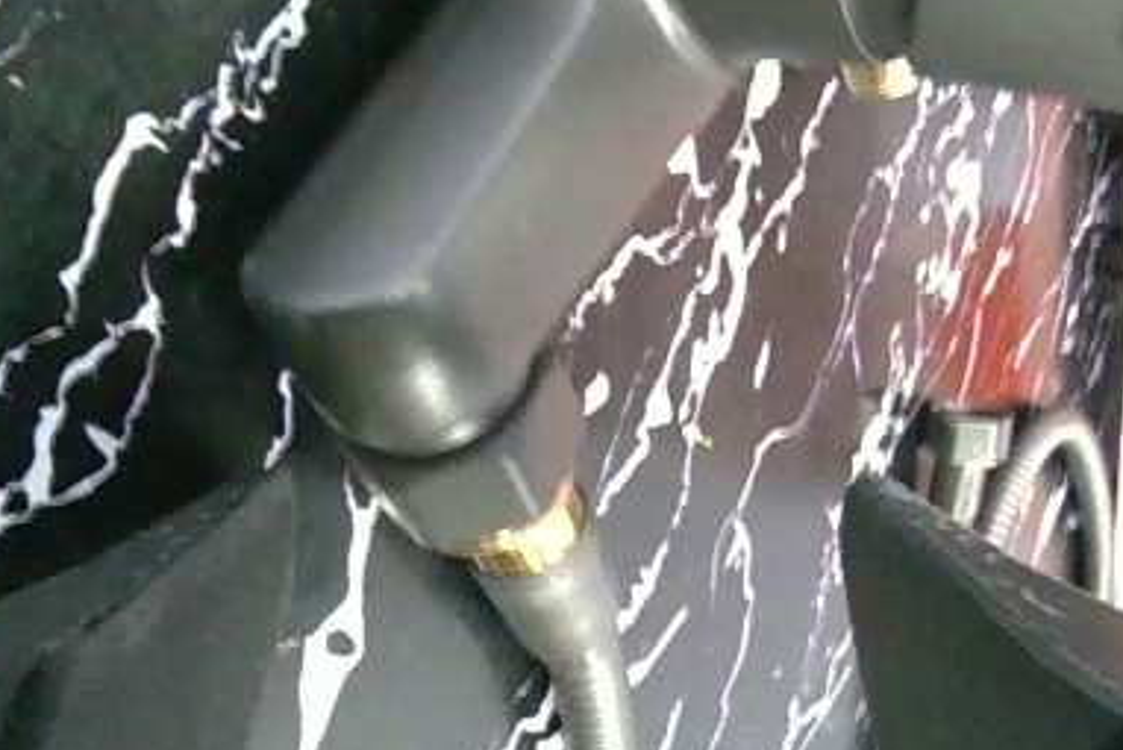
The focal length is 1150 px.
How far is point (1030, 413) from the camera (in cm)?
41.9
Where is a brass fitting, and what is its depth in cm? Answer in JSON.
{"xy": [530, 548], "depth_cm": 16.3}
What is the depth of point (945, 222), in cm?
32.4
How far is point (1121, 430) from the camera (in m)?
0.490
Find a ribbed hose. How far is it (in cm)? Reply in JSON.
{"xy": [562, 613], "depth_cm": 18.2}
